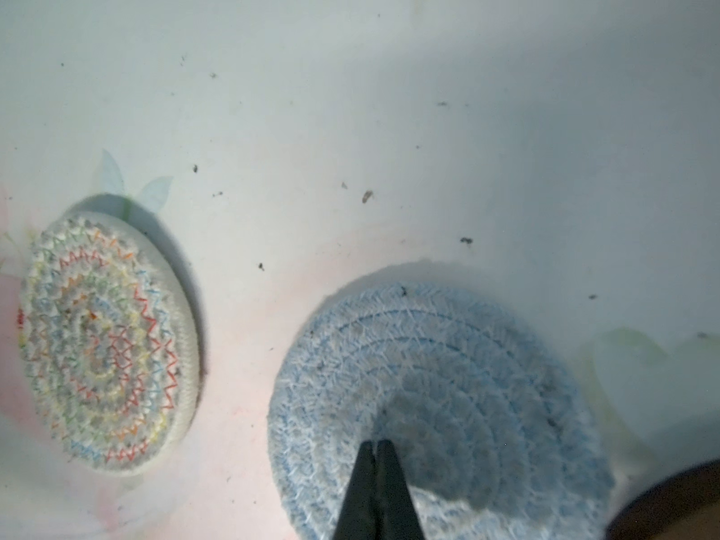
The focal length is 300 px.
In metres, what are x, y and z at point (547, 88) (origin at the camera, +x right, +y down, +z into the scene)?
(0.053, -0.048, 0.086)

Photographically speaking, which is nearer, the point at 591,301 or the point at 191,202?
the point at 591,301

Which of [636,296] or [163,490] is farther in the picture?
[163,490]

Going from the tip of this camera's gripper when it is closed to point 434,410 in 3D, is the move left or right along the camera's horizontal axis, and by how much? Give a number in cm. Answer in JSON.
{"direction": "right", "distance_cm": 1.9}

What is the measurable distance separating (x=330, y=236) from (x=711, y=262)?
10.6cm

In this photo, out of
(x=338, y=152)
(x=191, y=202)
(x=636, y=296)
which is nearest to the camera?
(x=636, y=296)

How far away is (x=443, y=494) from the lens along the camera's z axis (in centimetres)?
9.0

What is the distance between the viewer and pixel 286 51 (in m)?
0.111

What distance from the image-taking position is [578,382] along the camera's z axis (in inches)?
3.30

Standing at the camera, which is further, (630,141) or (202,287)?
(202,287)

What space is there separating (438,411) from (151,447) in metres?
0.121

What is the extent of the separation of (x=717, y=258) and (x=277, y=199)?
12.9cm

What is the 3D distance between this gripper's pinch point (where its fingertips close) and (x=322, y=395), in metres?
0.024

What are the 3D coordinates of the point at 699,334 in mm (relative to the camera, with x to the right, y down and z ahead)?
(89, 16, 75)

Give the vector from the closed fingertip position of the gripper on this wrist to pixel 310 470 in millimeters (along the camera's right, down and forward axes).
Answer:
(-20, 12, 14)

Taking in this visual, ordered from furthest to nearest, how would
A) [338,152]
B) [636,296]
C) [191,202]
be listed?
[191,202] → [338,152] → [636,296]

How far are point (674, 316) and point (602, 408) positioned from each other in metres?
0.030

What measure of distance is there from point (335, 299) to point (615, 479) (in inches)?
3.79

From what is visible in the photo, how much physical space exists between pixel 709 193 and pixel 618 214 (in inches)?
0.80

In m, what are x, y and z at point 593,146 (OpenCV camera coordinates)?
(0.065, -0.032, 0.083)

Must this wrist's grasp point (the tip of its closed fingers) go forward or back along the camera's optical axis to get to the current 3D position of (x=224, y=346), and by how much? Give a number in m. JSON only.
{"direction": "forward", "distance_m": 0.031}

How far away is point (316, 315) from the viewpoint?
109 mm

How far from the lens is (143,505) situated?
0.141m

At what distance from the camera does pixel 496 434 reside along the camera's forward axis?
0.085 meters

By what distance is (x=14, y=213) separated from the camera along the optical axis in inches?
6.30

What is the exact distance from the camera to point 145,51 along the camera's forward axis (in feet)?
0.427

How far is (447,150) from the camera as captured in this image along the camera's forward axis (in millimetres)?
95
